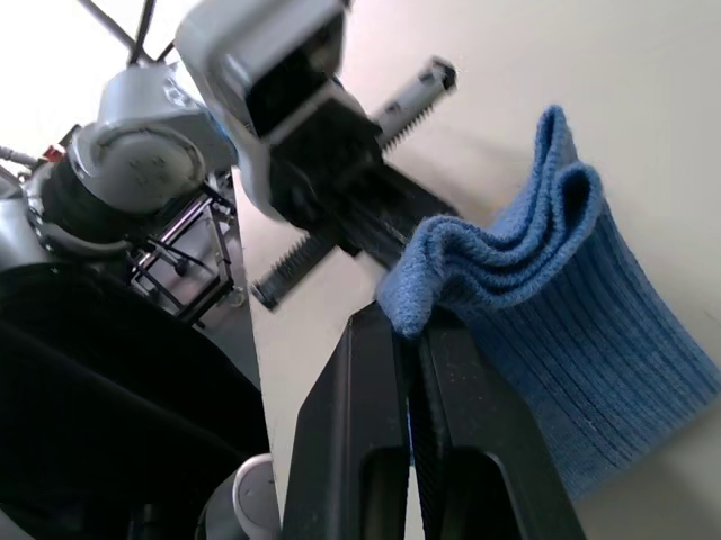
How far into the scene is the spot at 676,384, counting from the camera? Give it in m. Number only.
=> 0.104
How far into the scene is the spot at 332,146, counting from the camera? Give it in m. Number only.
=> 0.162
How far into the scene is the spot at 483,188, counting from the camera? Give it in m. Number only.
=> 0.210
